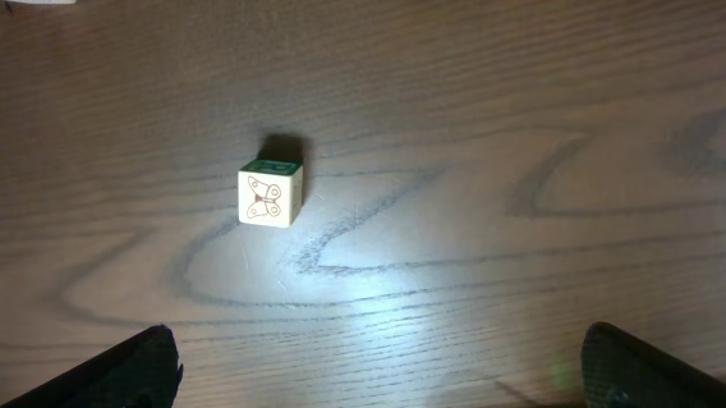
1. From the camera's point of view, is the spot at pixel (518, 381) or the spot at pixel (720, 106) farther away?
The spot at pixel (518, 381)
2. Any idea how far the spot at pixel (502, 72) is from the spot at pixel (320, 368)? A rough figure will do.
23cm
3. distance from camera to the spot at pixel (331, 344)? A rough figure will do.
29cm
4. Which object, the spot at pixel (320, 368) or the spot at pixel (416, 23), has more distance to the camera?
The spot at pixel (320, 368)
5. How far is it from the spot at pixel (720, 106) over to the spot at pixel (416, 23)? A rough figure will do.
17cm
